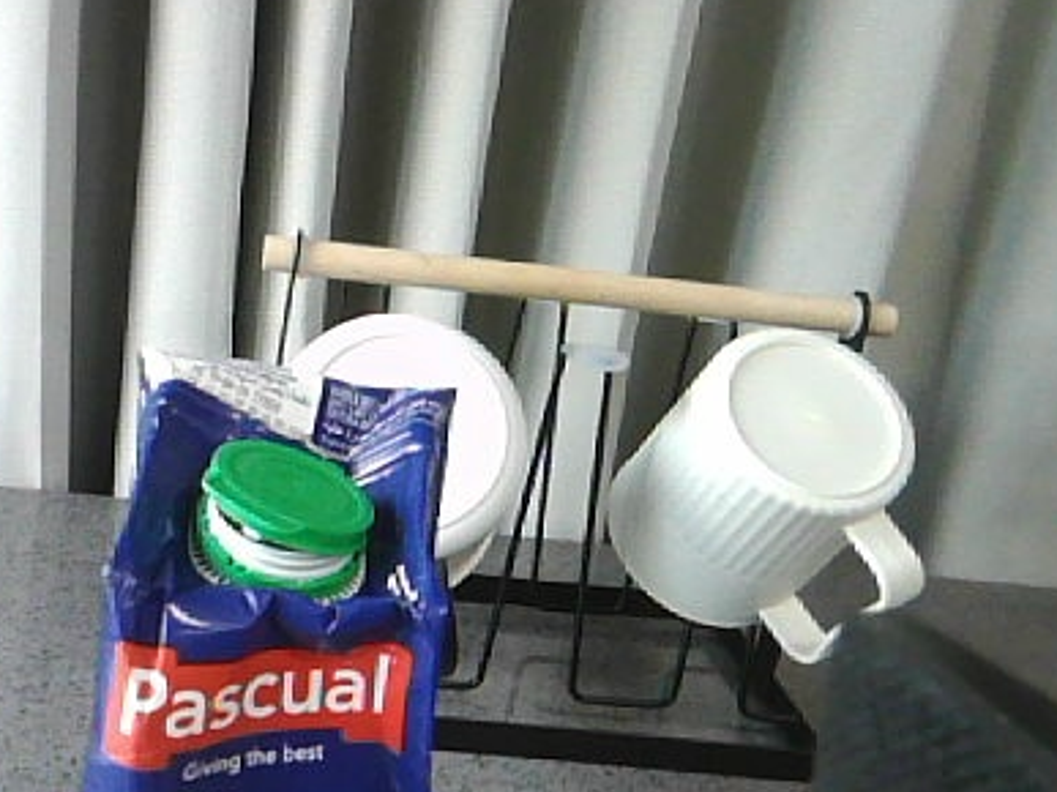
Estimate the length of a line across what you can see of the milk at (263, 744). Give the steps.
True size ≈ 5.7 cm
Endpoints: (97, 726), (431, 763)
Size in the image = √((431 − 97)² + (763 − 726)²) = 336 px
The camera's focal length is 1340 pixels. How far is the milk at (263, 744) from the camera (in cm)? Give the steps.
Distance = focal length × true size ÷ size in the image = 1340 × 5.7 ÷ 336 = 22.7 cm
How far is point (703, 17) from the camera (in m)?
0.64
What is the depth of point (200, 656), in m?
0.21
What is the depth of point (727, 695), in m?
0.56
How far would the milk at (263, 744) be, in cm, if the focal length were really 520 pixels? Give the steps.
Distance = focal length × true size ÷ size in the image = 520 × 5.7 ÷ 336 = 8.8 cm
